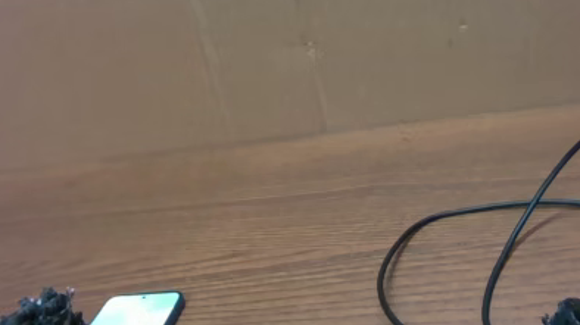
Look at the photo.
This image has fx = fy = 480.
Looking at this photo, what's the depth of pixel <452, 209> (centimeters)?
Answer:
I'd say 42.7 cm.
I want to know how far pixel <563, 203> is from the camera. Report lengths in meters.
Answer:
The camera is 0.392 m from pixel <563, 203>.
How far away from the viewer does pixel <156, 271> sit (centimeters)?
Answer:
46.8 cm.
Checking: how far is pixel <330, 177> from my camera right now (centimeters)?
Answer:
54.3 cm or so.
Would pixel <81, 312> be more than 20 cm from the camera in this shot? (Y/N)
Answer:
Y
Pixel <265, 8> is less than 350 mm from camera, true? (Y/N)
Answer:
N
